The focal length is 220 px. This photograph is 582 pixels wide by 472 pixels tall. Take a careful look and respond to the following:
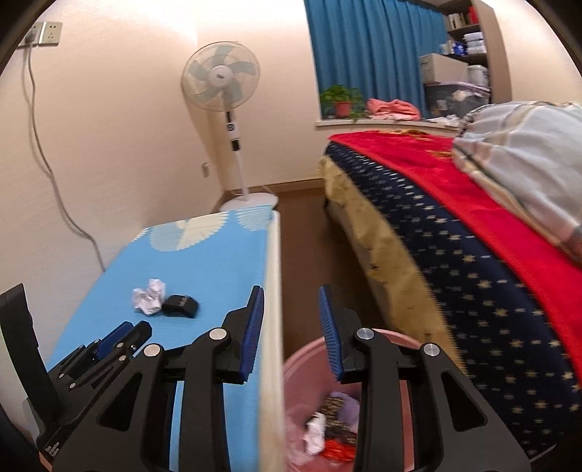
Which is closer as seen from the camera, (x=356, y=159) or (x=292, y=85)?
(x=356, y=159)

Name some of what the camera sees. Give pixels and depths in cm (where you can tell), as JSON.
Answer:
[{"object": "paper ball", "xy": [149, 296], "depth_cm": 32.6}, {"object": "cable", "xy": [48, 167]}, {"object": "pink bin", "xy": [301, 363], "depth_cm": 28.9}, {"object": "standing fan", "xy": [222, 84], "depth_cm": 93.6}, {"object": "white paper wad", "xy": [314, 432]}, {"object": "bed", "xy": [454, 236], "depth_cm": 23.5}]

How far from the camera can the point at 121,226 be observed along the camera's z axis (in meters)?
0.533

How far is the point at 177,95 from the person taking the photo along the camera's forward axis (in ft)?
2.905

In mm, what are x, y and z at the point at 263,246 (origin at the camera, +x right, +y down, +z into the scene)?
(-55, 16, 451)

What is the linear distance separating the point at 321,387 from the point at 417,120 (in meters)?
1.837

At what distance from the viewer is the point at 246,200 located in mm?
1434

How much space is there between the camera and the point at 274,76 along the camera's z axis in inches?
47.44

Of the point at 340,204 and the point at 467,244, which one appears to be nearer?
the point at 467,244

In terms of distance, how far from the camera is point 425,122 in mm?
1358

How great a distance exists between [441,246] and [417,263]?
6.8 centimetres

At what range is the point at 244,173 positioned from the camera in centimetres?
155.0

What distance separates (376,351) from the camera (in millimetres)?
67

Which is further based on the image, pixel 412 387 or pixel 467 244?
pixel 467 244

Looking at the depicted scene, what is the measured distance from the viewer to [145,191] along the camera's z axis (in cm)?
67.2

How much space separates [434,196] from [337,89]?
5.257 feet

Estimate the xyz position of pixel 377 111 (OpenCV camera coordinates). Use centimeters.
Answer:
(67.7, -99.8, 145.4)

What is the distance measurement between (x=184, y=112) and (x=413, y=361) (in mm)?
1346
